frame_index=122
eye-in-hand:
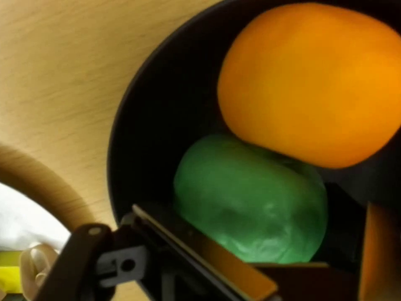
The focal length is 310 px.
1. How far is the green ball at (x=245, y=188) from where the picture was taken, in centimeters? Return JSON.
{"answer_cm": 12.9}
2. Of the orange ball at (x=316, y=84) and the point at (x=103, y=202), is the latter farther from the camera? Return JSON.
{"answer": true}
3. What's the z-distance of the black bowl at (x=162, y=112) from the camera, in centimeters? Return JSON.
{"answer_cm": 16.1}
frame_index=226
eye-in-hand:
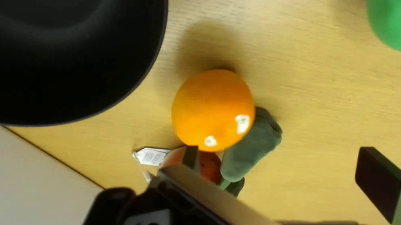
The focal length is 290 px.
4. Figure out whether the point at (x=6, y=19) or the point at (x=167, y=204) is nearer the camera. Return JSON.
{"answer": "point at (x=167, y=204)"}
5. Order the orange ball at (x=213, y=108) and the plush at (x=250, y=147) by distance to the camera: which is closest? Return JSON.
{"answer": "orange ball"}
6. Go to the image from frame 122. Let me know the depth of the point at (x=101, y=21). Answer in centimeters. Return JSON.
{"answer_cm": 16.5}
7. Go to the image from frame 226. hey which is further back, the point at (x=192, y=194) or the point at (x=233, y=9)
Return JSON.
{"answer": "point at (x=233, y=9)"}
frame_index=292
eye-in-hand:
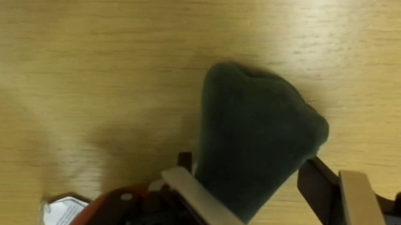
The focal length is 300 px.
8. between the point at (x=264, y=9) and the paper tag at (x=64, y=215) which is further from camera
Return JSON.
{"answer": "paper tag at (x=64, y=215)"}
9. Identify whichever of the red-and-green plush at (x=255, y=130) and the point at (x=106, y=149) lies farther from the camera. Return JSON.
{"answer": "point at (x=106, y=149)"}
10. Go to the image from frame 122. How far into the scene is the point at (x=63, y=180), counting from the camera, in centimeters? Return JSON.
{"answer_cm": 20.9}
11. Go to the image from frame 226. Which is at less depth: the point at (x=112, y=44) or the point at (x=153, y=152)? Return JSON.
{"answer": "point at (x=112, y=44)"}
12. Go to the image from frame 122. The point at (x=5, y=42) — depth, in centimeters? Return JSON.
{"answer_cm": 16.8}
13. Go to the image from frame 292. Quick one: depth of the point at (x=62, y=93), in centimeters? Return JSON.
{"answer_cm": 16.5}
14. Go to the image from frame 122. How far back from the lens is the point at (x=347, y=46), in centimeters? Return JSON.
{"answer_cm": 11.5}
